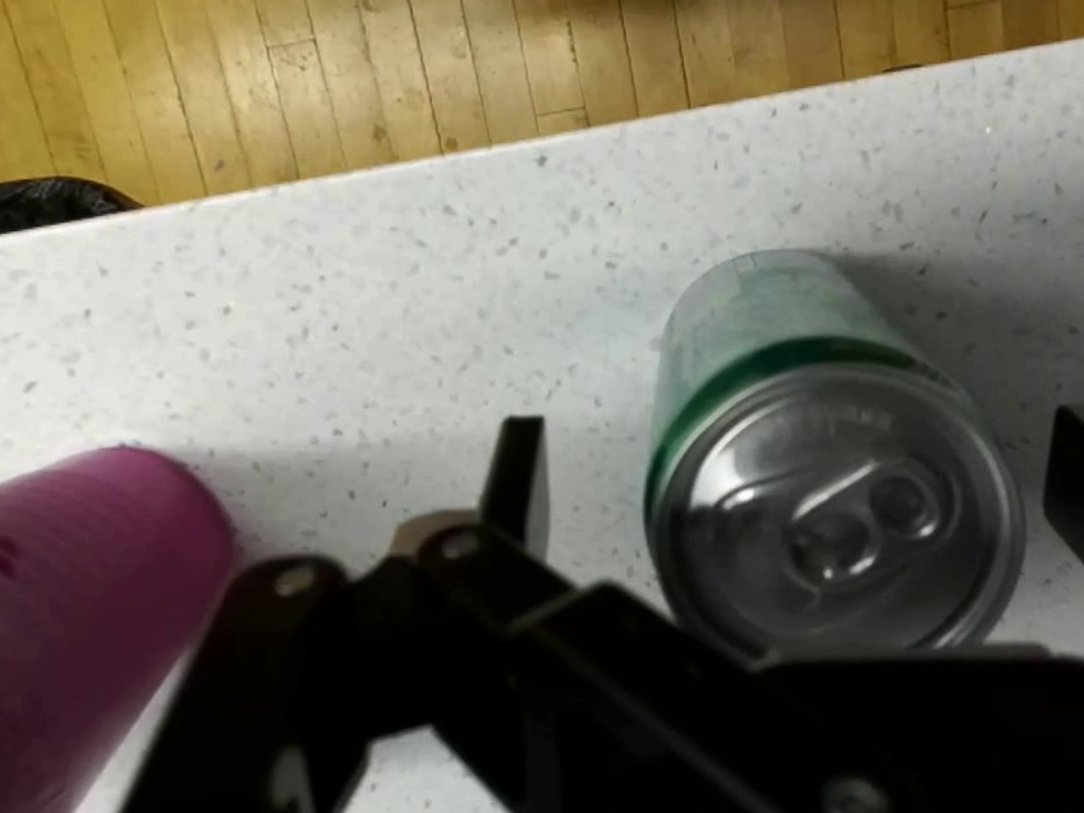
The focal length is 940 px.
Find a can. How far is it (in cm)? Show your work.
Location: (834, 514)
Endpoints: (650, 458), (996, 447)
Span in the image = √((996 - 650)² + (458 - 447)²) = 346 px
Physical span ≈ 5.0 cm
Distance from the camera = focal length × physical span / span in the image = 940 × 5.0 / 346 = 13.6 cm
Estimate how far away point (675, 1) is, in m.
1.072
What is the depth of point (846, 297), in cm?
17.8
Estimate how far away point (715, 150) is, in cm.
22.6
